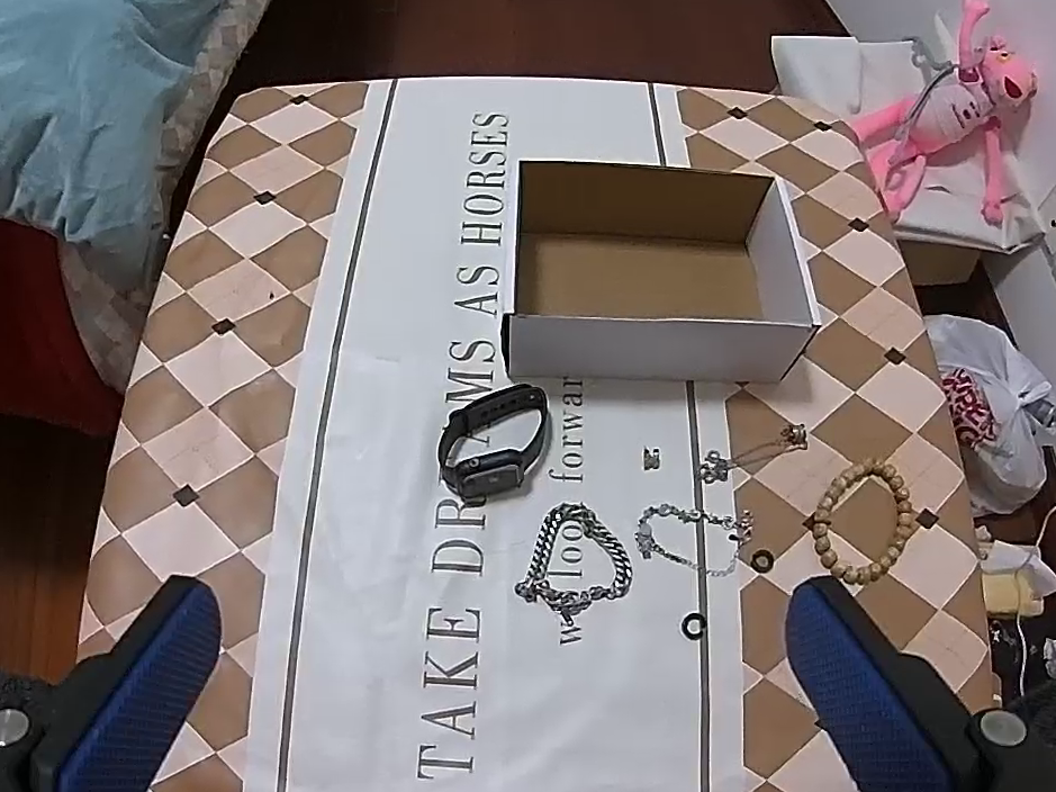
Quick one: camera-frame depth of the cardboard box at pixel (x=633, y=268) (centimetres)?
Its depth is about 46.9 centimetres.

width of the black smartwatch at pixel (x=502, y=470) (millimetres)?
Roughly 71 millimetres.

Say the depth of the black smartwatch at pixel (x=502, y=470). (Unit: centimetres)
Approximately 37.4 centimetres.

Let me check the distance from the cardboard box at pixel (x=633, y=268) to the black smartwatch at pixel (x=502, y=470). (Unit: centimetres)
Estimated: 18.3 centimetres.

